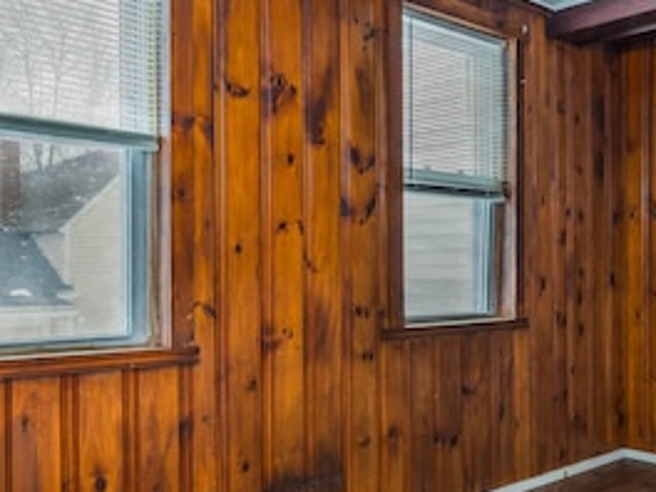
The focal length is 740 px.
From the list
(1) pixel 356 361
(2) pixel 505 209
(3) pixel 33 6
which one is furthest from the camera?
(2) pixel 505 209

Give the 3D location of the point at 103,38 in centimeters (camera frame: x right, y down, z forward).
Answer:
(-74, -69, 240)

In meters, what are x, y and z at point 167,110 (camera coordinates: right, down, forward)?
(-0.55, -0.46, 2.50)

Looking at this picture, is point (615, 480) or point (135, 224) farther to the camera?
point (615, 480)

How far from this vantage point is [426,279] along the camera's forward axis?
3537 millimetres

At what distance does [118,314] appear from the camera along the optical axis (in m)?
2.49

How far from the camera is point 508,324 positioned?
12.4 ft

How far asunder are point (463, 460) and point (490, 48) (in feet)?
6.78

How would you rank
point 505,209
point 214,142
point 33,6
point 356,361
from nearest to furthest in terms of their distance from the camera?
point 33,6, point 214,142, point 356,361, point 505,209

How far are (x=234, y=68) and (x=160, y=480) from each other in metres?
1.48

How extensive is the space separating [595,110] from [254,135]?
2498 millimetres

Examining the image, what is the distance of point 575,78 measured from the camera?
14.0 ft

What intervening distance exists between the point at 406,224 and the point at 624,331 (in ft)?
6.41

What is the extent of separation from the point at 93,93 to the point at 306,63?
35.9 inches

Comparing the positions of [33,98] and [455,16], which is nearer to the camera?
[33,98]

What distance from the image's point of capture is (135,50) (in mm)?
2466

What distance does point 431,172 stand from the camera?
3503mm

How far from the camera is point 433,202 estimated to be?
356 centimetres

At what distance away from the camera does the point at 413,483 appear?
336cm

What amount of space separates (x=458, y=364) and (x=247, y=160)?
1.51m

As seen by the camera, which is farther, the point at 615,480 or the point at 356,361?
the point at 615,480

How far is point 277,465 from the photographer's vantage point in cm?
284

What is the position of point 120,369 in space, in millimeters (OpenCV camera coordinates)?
(-681, 400, 2399)
